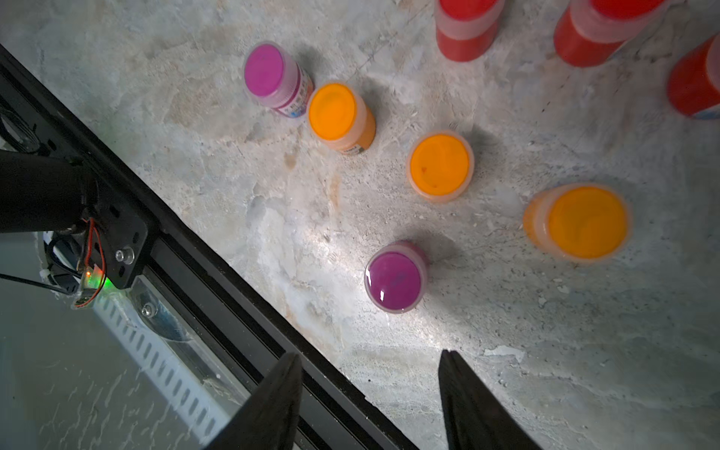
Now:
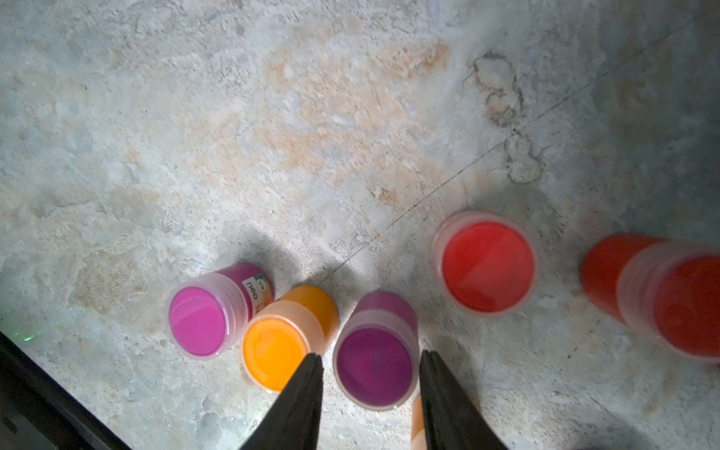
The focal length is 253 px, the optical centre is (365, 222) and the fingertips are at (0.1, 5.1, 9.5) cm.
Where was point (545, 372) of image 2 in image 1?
[523, 126]
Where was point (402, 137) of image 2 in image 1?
out of view
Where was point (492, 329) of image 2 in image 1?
[481, 98]
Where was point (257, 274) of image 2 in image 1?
[303, 77]
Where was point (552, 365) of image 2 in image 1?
[529, 119]
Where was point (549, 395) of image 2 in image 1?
[526, 145]
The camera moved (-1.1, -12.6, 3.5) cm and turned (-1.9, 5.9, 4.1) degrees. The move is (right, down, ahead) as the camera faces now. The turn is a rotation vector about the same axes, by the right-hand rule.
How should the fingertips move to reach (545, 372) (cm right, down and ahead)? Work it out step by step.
In image 1: (523, 126)
Lens distortion: small
Without the rotation = (523, 126) rotated by (1.9, -5.9, -4.1) degrees = (484, 112)
Disparity in y = 112 - 372 = -260 px
Pixels from centre = 112 - 222 = -110 px
Depth = (focal length * move down - pixels from centre * move ahead) / disparity = (253 * (-12.6) - (-110) * 3.5) / (-260) = (-3187.8 - (-385)) / (-260) = -2802.8 / (-260) = 10.8 cm
Right of the camera ≈ 7.7 cm
Down from the camera ≈ 6.0 cm
Offset = (right, down, depth) - fingertips = (7.7, 6.0, 10.8) - (0.1, 5.1, 9.5) = (7.6, 0.9, 1.3) cm
Between the fingers? no
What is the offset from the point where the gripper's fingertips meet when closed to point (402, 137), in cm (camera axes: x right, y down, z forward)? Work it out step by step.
In image 1: out of view, so can't triangulate
Estimated depth ≈ 12.0 cm
Right of the camera ≈ 1.8 cm
Down from the camera ≈ -3.8 cm
Offset = (right, down, depth) - fingertips = (1.8, -3.8, 12.0) - (0.1, 5.1, 9.5) = (1.7, -8.9, 2.5) cm
Between the fingers? no
